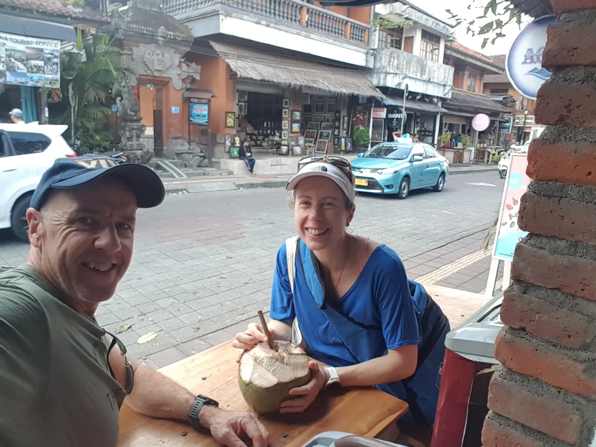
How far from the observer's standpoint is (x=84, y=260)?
138cm

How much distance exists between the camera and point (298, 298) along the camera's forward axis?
2.16 m

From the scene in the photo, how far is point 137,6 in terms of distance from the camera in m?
12.7

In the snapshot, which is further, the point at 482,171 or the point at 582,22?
the point at 482,171

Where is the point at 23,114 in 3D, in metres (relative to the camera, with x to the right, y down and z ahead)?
(-6.84, -2.73, 11.26)

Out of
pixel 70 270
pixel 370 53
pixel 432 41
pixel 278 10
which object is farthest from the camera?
pixel 432 41

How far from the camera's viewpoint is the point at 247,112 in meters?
19.3

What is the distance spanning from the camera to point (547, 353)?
1.11 meters

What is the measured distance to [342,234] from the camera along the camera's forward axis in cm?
213

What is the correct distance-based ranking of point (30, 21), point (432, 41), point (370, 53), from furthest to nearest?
point (432, 41), point (370, 53), point (30, 21)

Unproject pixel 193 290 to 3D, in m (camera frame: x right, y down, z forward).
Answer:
(-1.19, 0.76, 5.16)

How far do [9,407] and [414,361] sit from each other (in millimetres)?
1507

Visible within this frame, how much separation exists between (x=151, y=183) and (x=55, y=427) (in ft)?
2.57

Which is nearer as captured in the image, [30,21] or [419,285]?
[419,285]

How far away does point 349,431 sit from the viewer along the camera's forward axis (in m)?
1.62

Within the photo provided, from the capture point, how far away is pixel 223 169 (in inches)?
585

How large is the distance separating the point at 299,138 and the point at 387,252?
16284mm

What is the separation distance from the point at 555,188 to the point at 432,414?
1399mm

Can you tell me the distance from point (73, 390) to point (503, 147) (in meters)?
35.2

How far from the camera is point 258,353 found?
5.66 ft

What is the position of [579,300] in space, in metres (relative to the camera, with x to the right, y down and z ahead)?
(0.67, 0.18, 1.07)

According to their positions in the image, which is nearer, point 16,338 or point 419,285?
point 16,338

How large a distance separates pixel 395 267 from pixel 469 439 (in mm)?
719
